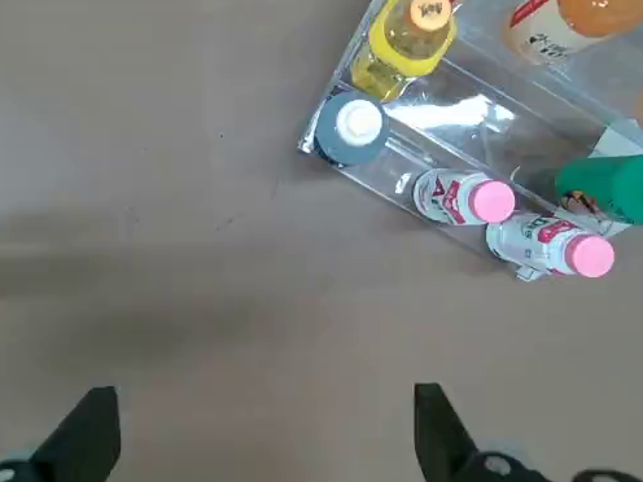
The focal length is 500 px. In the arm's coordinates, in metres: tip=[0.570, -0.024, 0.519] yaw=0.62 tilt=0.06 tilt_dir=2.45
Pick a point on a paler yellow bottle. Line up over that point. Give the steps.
Paler yellow bottle: pixel (414, 29)
Spot straight below the gripper: (299, 231)
Error right in the picture: about 0.086 m
Error up in the picture: about 0.171 m
Picture right, in the arm's axes = (cos(yaw), sin(yaw)) = (cos(0.62), sin(0.62)) = (0.814, 0.581)
Picture up, in the arm's axes = (-sin(yaw), cos(yaw)) = (-0.581, 0.814)
Move = error right * picture right + error up * picture up = 0.086 * (0.814, 0.581) + 0.171 * (-0.581, 0.814) = (-0.029, 0.189) m
Target = tip + move = (0.570, -0.024) + (-0.029, 0.189) = (0.541, 0.165) m
Length of the move = sqrt((-0.029)^2 + 0.189^2) = 0.191 m
Lined up to begin with (within 0.02 m)? 0.191 >= 0.02, so no
